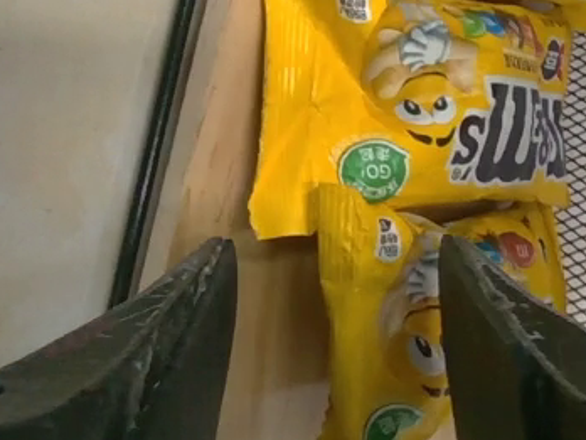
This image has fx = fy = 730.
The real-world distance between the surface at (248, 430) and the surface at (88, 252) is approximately 5 centimetres.
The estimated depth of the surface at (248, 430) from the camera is 17 centimetres.
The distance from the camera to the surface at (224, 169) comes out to 16 centimetres.
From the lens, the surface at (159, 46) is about 16 centimetres away.
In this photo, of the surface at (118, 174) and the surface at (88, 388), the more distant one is the surface at (118, 174).
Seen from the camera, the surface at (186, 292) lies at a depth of 12 centimetres.
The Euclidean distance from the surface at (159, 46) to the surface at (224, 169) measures 3 centimetres.
